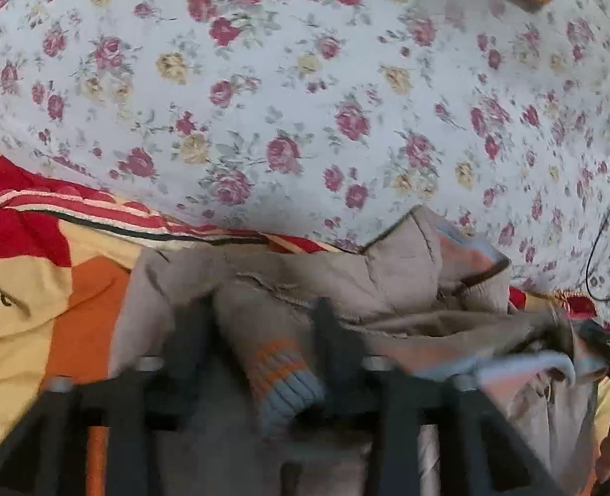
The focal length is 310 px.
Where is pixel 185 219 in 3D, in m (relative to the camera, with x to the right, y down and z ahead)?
(-0.096, -0.023, 0.232)

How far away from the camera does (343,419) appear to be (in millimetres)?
71

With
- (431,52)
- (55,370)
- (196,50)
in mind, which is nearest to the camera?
(55,370)

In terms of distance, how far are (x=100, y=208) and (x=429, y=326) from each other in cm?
28.4

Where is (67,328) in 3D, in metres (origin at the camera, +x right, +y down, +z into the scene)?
(-0.152, 0.057, 0.150)

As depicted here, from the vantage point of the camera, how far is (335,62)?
195 millimetres

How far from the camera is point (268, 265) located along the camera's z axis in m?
0.209

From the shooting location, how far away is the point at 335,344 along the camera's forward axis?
96mm

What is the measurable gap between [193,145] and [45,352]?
0.179m

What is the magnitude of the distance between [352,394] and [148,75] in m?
0.227

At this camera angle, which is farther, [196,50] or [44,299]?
[196,50]

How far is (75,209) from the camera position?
196 mm

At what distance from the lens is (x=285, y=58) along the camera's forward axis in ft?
0.614

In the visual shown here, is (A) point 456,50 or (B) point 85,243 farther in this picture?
(A) point 456,50

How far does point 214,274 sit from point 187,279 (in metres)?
0.018

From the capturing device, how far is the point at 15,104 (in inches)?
5.86

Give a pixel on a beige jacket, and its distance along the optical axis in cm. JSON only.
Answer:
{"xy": [328, 279], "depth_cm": 22.5}

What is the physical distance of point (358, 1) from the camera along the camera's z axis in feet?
0.583
